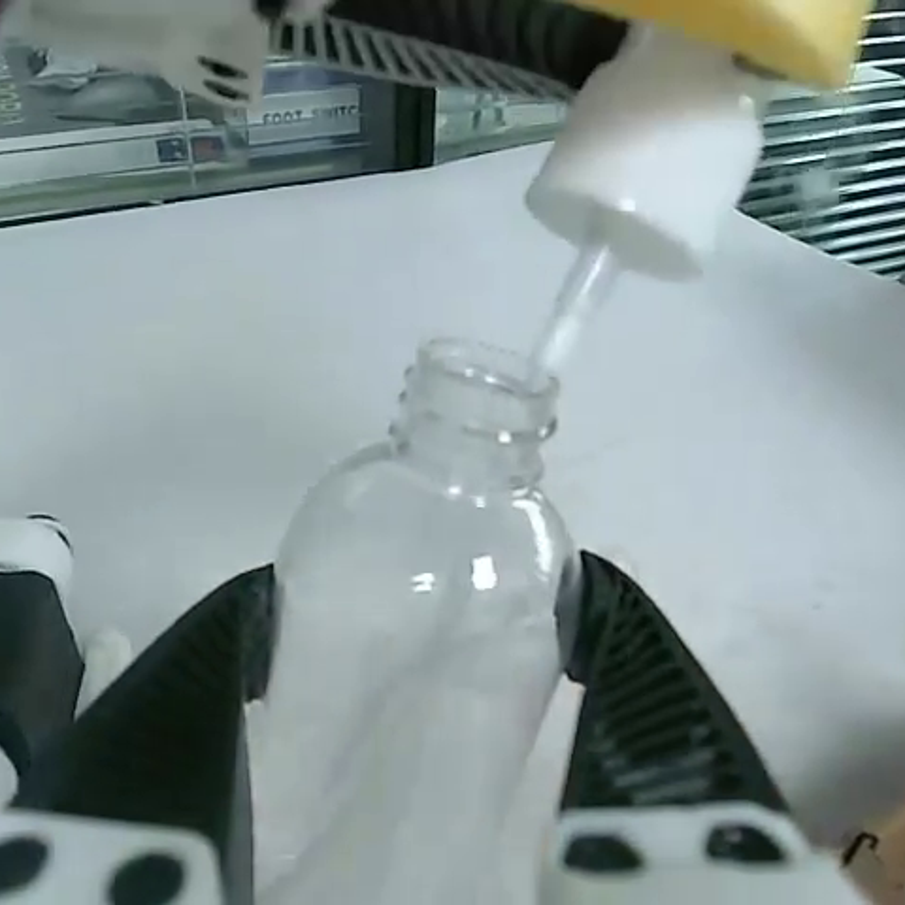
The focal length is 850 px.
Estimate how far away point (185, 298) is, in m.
0.503
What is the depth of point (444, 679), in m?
0.125
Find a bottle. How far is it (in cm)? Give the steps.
Position in the image: (427, 564)
Endpoints: (282, 608), (557, 653)
Size in pixels = √((557 - 282)² + (653 - 608)²) = 279 px
True size ≈ 4.1 cm
Depth = focal length × true size / size in pixels = 850 × 4.1 / 279 = 12.5 cm
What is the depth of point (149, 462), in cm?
38.0
